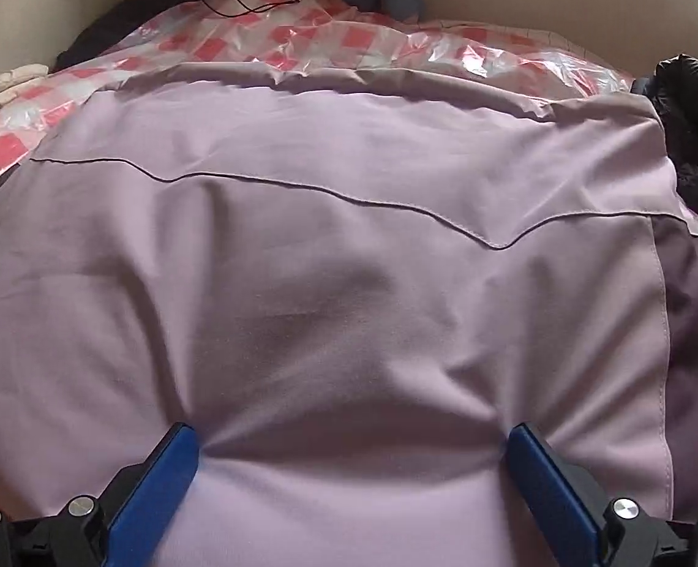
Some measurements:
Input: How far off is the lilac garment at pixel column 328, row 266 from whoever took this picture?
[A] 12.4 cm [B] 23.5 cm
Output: [A]
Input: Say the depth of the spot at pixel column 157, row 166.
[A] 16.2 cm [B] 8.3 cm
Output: [A]
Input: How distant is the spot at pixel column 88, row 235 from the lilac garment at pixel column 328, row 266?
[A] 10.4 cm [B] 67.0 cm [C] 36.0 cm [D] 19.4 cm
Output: [A]
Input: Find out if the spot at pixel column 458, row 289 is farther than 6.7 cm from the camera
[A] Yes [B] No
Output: [A]
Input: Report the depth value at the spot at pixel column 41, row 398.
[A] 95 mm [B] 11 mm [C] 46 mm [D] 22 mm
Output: [A]
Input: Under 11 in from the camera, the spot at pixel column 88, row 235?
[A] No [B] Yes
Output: [B]
